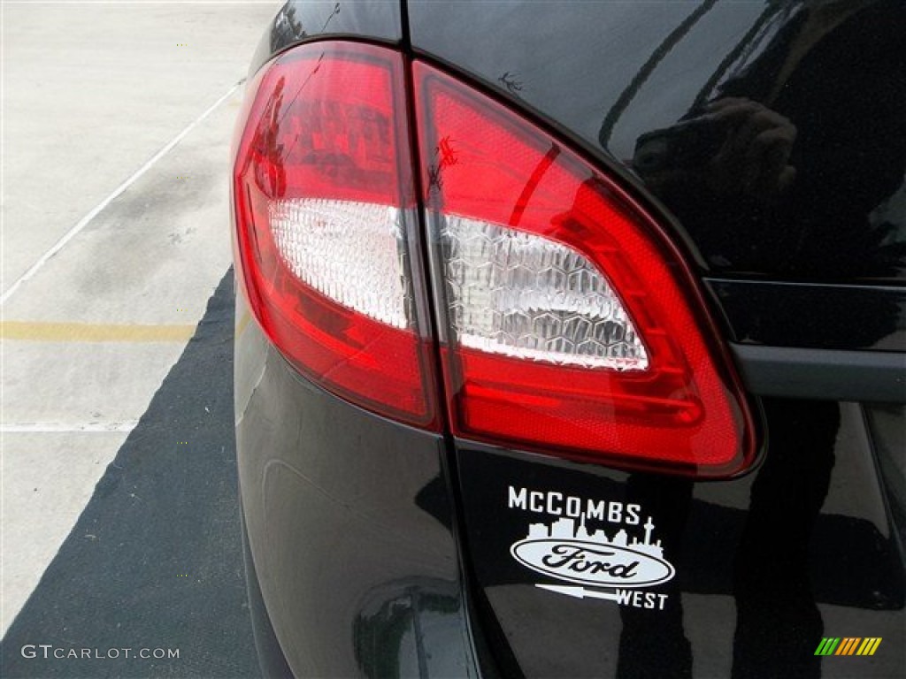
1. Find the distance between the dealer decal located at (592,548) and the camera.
roughly 84.7 cm
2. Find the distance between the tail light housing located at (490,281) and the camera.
roughly 82.5 cm
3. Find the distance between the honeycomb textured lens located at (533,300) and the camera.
roughly 82.1 cm
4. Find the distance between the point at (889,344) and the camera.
roughly 79.1 cm
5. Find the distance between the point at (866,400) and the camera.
roughly 79.8 cm
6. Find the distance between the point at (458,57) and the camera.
roughly 80.3 cm
